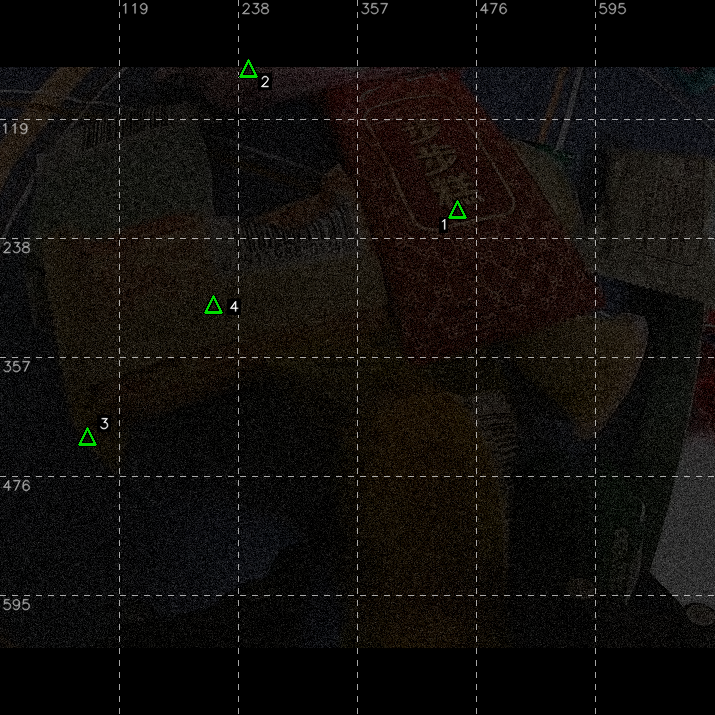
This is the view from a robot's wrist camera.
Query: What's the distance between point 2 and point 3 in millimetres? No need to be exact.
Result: 112
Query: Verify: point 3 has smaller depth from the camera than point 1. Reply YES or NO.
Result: YES
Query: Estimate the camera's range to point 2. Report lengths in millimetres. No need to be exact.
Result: 103
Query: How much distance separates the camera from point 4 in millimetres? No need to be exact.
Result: 86
